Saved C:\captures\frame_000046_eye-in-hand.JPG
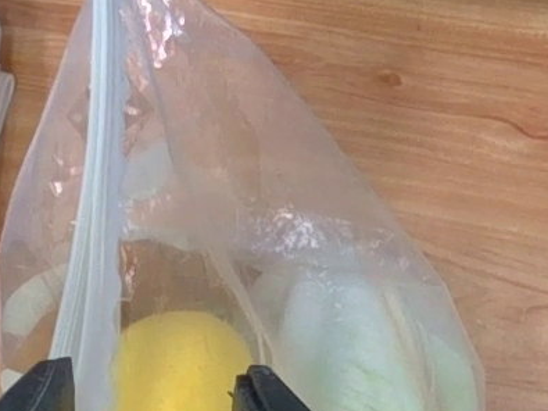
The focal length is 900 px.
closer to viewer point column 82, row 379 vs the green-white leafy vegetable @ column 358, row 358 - point column 82, row 379
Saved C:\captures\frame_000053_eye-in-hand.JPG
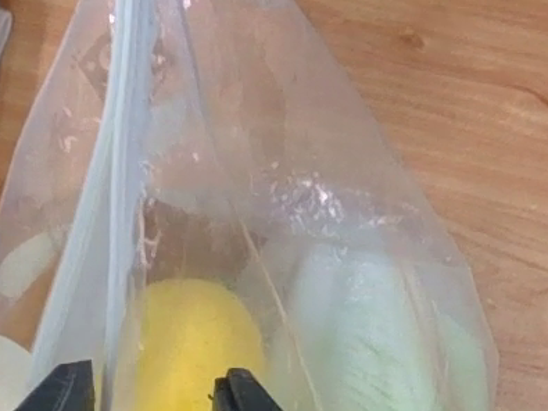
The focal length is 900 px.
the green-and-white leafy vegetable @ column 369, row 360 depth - 0.28 metres
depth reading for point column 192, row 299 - 0.23 metres
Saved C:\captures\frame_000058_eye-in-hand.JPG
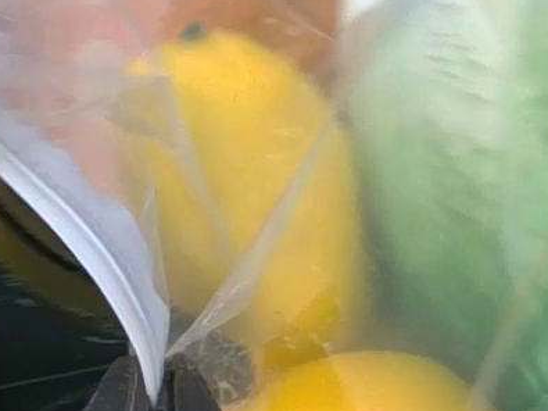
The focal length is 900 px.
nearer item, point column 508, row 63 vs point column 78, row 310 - point column 78, row 310
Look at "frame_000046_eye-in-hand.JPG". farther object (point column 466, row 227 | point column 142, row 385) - point column 466, row 227
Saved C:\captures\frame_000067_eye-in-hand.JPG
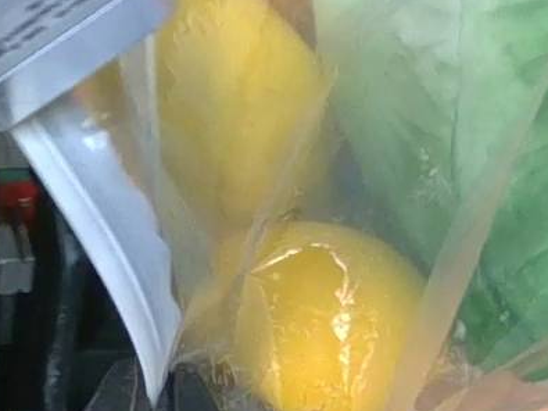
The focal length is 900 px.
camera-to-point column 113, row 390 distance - 0.12 metres
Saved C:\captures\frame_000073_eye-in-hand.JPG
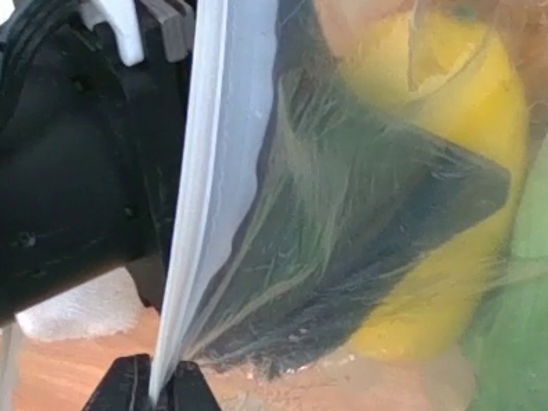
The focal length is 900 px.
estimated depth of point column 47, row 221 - 0.18 metres
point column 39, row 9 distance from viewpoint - 0.18 metres
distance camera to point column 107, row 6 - 0.17 metres
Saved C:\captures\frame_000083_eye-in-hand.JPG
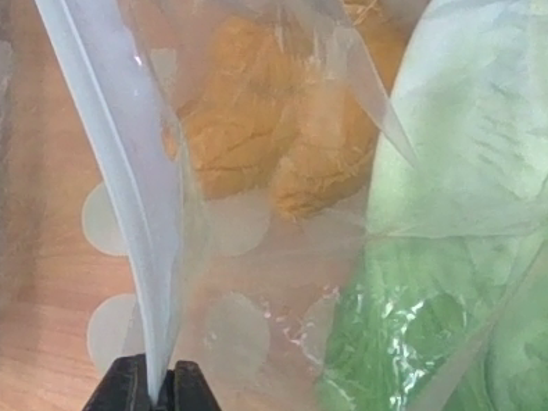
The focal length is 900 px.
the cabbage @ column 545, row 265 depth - 0.22 metres
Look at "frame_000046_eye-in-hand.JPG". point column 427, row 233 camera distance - 0.37 metres
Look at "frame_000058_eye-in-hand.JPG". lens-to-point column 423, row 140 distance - 0.27 metres
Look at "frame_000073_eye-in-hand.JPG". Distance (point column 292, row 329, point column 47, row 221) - 0.06 metres
